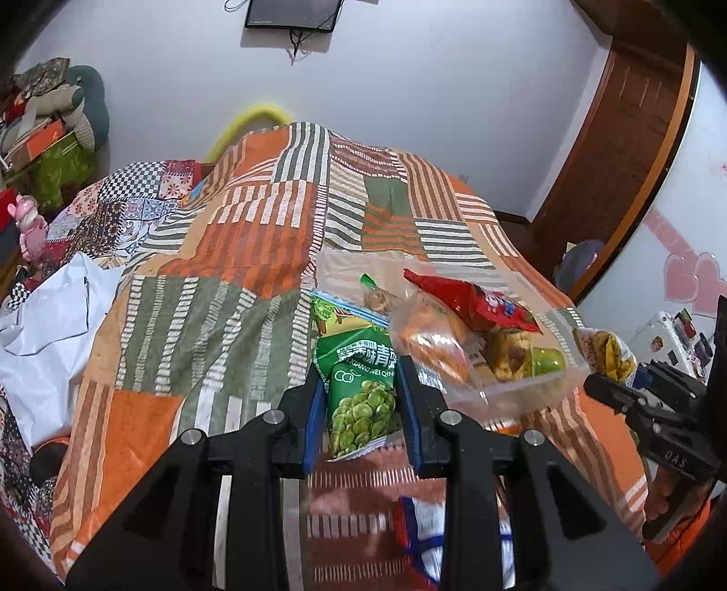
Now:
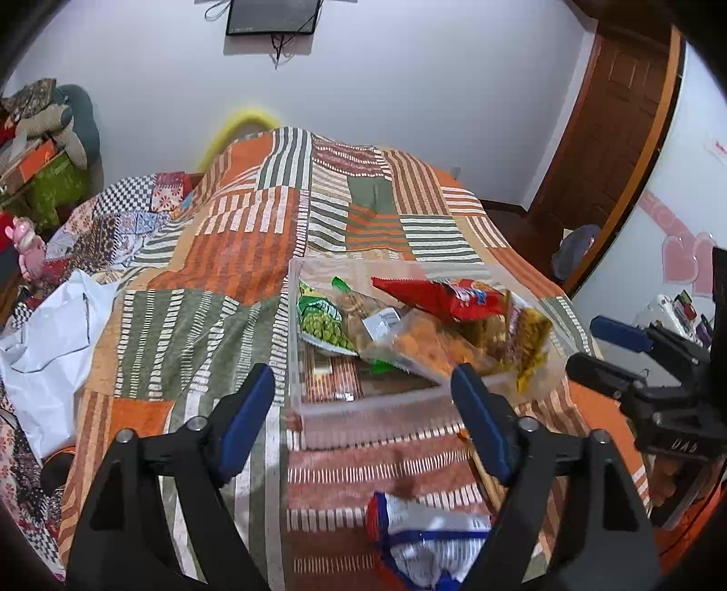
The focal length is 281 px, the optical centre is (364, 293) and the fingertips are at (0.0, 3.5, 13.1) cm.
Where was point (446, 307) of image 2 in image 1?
[477, 310]
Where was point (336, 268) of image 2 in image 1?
[353, 267]
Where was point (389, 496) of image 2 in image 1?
[416, 500]
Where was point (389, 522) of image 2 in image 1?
[418, 527]
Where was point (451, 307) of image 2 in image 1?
[481, 310]
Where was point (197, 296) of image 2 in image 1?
[213, 285]
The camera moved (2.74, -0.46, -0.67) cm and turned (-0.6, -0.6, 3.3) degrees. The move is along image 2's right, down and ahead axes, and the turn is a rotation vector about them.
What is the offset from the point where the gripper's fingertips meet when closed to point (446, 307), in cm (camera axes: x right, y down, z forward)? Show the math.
In image 1: (477, 310)
Lens distortion: too large to triangulate
Depth ≈ 19.4 cm
Right of the camera ≈ 5.9 cm
Down from the camera ≈ 1.0 cm
From the fingertips = (right, down, depth) - fingertips = (5.9, 1.0, 19.4) - (0.0, 3.5, 13.1) = (5.9, -2.5, 6.3) cm
Would closing now pinch that exact spot? no
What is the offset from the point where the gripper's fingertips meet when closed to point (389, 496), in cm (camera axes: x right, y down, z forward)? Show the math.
In image 1: (416, 500)
Lens distortion: too large to triangulate
Depth ≈ 15.6 cm
Right of the camera ≈ 1.8 cm
Down from the camera ≈ 14.0 cm
From the fingertips = (right, down, depth) - fingertips = (1.8, 14.0, 15.6) - (0.0, 3.5, 13.1) = (1.8, 10.5, 2.5) cm
Would closing now pinch that exact spot? no
